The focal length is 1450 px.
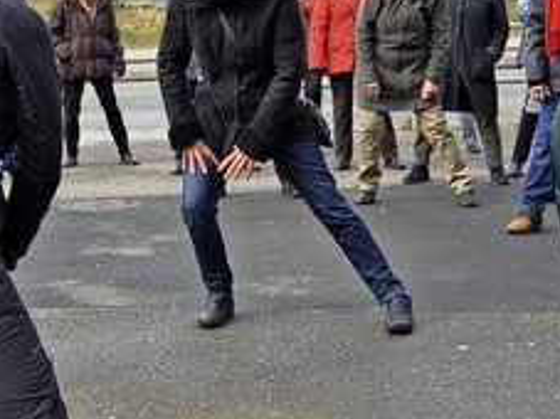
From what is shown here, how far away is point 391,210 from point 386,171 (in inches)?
74.9

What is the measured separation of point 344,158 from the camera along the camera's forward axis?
466 inches

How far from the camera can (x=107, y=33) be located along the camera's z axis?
12333 millimetres

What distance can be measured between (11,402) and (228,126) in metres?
3.18

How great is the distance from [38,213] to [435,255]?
4.77 m

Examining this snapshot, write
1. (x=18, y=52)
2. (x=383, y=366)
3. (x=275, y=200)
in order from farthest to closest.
(x=275, y=200) → (x=383, y=366) → (x=18, y=52)

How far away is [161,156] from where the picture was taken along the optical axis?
513 inches

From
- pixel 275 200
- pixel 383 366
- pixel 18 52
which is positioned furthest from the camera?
pixel 275 200

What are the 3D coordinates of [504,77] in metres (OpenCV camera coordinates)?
(3.30, -1.96, 22.07)

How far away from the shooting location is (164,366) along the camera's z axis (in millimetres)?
5892

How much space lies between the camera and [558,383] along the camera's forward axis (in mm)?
5620

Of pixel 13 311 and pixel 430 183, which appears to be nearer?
pixel 13 311

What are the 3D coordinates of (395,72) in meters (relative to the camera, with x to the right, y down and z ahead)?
(0.79, -0.94, 10.16)

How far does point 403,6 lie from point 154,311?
4.06m

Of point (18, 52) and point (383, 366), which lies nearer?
point (18, 52)

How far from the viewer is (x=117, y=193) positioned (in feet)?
35.1

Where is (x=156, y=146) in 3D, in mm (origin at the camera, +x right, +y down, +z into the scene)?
(-1181, -605, 13859)

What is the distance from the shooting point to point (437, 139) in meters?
10.0

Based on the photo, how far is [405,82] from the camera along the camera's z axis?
10128 millimetres

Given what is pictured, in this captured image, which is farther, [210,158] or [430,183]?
[430,183]

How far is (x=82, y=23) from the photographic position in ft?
40.3

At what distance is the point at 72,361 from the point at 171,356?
414 millimetres

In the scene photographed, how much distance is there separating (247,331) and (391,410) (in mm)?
1297
